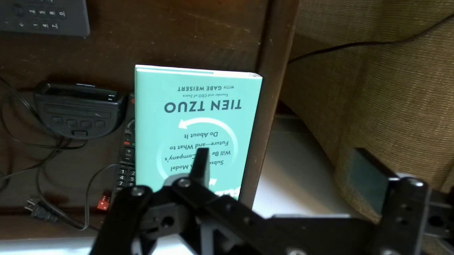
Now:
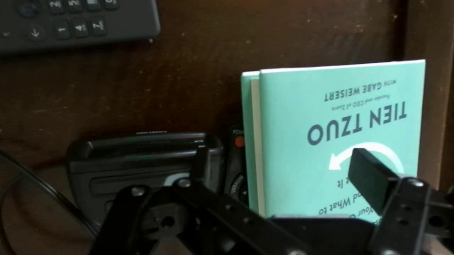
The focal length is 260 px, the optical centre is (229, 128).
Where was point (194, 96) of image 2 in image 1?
[115, 68]
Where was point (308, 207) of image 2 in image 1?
[162, 144]
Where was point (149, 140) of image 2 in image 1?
[82, 89]
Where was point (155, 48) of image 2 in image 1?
[92, 37]
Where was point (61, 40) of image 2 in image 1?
[34, 30]
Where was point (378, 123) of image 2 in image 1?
[218, 108]
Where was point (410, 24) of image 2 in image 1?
[265, 51]
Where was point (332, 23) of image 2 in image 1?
[212, 41]
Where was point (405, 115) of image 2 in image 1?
[240, 107]
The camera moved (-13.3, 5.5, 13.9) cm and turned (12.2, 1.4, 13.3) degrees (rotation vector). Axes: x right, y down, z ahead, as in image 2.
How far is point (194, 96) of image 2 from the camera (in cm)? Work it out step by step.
Match in image 1: (115, 68)
Lens distortion: small
Corrected for the turn = (115, 68) rotated by (-12.2, -1.4, -13.3) degrees = (105, 152)
Parallax in x = 105 - 194 = -89 px
Pixels from centre = 105 - 229 = -124 px
Depth = (focal length * move right - pixels from centre * move ahead) / parallax = (260 * (-13.3) - (-124) * 13.9) / (-89) = (-3458 - (-1723.6)) / (-89) = -1734.4 / (-89) = 19.5 cm
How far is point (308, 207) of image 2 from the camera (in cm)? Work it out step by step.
Match in image 1: (162, 144)
Lens distortion: small
Corrected for the turn = (162, 144) rotated by (-12.2, -1.4, -13.3) degrees = (165, 218)
Parallax in x = 165 - 308 = -143 px
Pixels from centre = 165 - 229 = -64 px
Depth = (focal length * move right - pixels from centre * move ahead) / parallax = (260 * (-13.3) - (-64) * 13.9) / (-143) = (-3458 - (-889.6)) / (-143) = -2568.4 / (-143) = 18.0 cm
